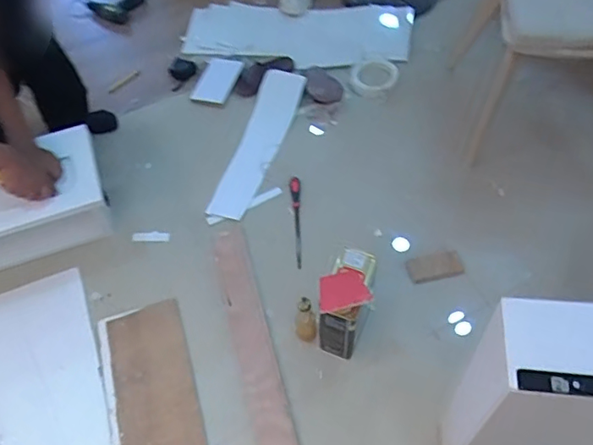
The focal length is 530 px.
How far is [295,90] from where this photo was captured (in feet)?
5.92

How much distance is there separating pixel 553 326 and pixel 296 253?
918mm

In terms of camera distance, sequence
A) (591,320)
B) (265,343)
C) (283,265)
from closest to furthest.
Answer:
(591,320) → (265,343) → (283,265)

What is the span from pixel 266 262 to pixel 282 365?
13.18 inches

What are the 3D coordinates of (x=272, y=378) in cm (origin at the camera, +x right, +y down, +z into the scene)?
(-5.6, 37.0, 126.1)

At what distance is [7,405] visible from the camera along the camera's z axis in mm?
1284

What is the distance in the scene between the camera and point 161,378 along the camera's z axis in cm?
130.2

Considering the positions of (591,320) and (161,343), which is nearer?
(591,320)

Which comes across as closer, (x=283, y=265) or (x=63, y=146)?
(x=63, y=146)

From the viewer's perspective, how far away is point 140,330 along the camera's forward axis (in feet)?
4.50

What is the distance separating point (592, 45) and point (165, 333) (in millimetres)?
1215

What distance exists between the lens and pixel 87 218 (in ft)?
5.08

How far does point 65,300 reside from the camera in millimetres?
1422

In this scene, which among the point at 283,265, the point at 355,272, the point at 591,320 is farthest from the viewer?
the point at 283,265

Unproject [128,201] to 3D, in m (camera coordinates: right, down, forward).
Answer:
(-0.497, -0.061, 1.572)

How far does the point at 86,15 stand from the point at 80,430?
5.590 ft

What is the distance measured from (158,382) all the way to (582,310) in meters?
0.98

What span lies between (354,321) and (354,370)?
0.22 metres

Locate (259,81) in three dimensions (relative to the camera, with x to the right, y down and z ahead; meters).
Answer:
(-0.132, -0.500, 1.890)

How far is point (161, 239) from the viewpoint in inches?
60.30

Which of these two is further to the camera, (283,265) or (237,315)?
(283,265)

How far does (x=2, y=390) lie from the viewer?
131.1 cm

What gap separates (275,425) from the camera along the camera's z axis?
1217mm
